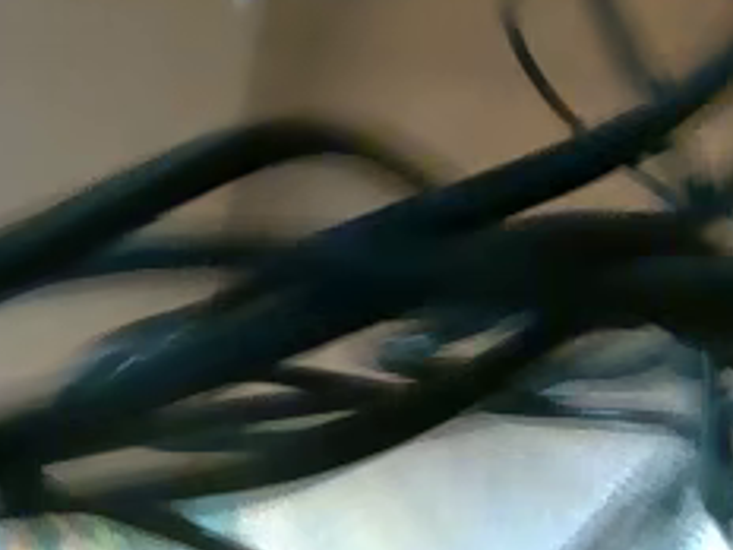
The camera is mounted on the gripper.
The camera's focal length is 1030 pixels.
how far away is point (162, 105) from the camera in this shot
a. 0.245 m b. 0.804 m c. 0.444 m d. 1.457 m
b. 0.804 m

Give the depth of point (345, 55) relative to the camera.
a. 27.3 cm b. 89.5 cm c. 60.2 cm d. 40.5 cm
c. 60.2 cm

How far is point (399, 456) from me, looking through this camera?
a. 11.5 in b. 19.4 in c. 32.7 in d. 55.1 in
b. 19.4 in

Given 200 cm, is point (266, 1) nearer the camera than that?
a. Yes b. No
a. Yes

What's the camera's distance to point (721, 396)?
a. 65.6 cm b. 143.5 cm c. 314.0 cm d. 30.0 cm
d. 30.0 cm

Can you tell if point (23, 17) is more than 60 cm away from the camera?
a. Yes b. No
a. Yes

